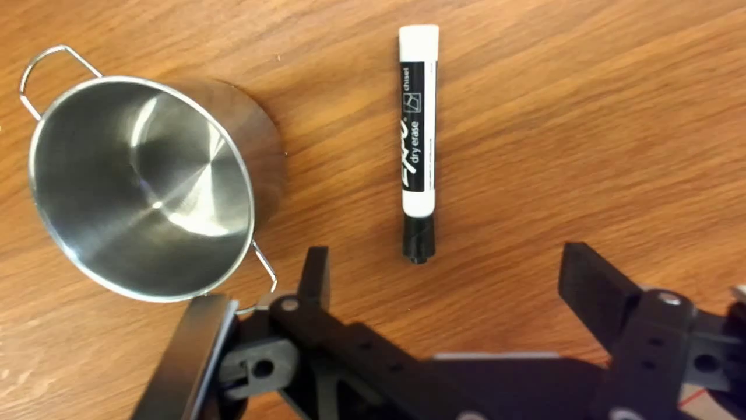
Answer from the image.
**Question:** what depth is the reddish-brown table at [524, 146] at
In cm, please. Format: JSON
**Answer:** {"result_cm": 23.3}

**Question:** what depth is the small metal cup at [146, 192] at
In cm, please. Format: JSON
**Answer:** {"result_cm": 24.7}

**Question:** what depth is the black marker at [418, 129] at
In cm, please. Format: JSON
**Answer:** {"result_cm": 22.1}

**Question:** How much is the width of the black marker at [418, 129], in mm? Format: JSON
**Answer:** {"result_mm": 18}

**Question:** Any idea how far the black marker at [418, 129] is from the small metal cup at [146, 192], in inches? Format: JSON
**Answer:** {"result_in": 6.3}

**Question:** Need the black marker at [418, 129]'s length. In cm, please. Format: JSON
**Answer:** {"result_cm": 12.9}

